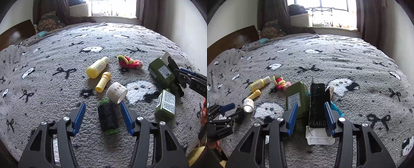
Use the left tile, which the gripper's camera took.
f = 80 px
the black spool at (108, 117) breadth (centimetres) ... 3
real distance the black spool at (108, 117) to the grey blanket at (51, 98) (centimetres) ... 14
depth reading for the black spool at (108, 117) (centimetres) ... 11
